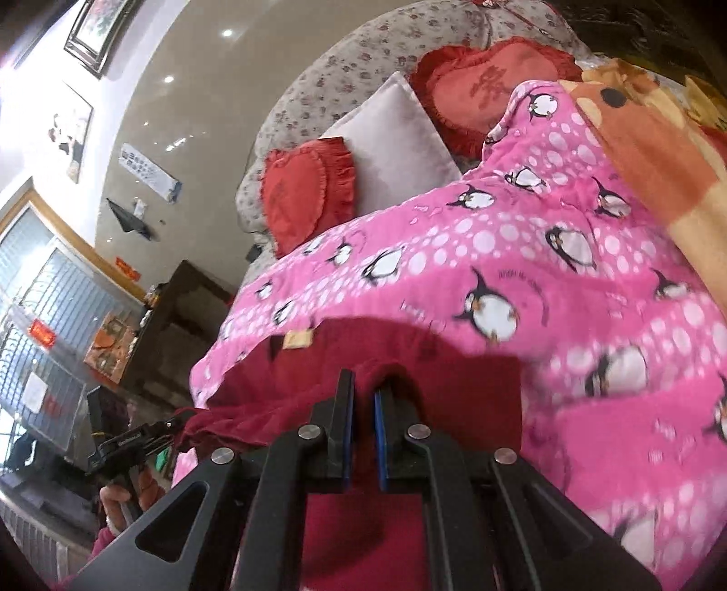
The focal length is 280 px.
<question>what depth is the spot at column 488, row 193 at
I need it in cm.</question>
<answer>Roughly 25.4 centimetres.</answer>
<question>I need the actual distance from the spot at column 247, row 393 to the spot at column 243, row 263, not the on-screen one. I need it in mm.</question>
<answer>They're about 1531 millimetres apart.</answer>
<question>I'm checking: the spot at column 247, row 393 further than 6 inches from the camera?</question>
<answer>yes</answer>
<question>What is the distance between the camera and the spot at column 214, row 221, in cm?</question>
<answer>Close to 142.0 centimetres.</answer>
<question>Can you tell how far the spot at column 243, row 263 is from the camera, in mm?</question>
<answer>Roughly 1676 millimetres from the viewpoint.</answer>
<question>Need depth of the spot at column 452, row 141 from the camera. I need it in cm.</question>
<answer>Around 57.4 centimetres.</answer>
